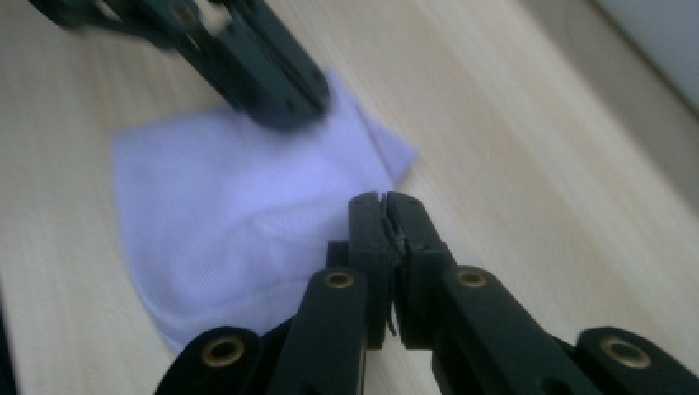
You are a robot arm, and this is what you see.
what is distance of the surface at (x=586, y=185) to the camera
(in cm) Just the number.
13.9
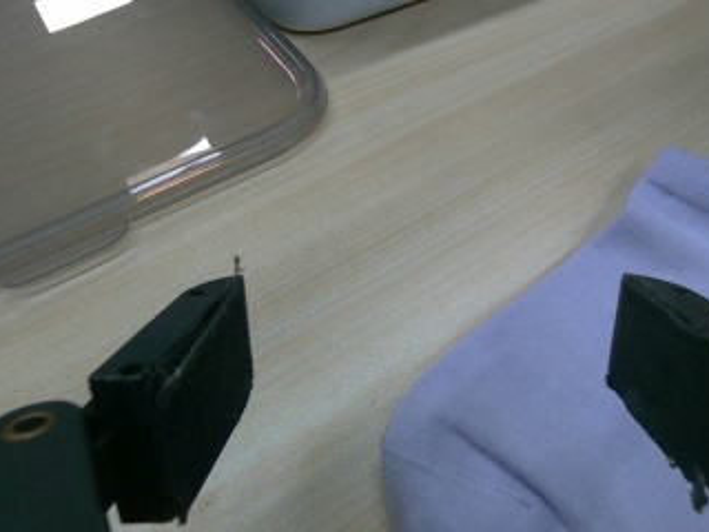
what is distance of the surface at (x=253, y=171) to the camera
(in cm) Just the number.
19.3
